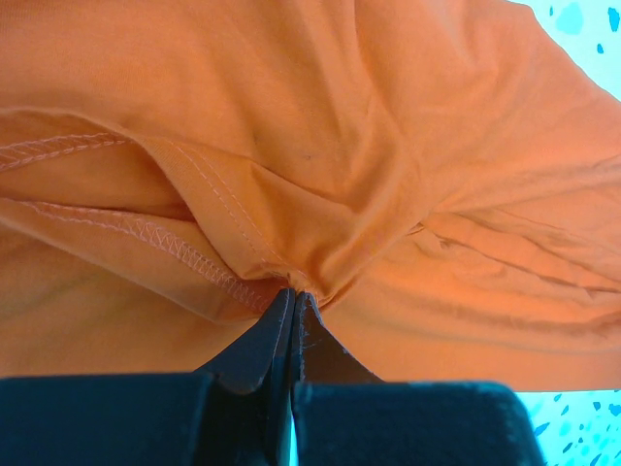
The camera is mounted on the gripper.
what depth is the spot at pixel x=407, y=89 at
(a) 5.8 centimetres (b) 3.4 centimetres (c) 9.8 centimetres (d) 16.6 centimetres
d
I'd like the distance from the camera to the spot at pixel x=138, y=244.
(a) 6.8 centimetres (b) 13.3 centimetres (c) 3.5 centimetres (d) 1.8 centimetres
b
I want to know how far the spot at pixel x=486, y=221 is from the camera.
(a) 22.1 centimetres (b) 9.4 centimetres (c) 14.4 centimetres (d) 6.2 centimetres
a
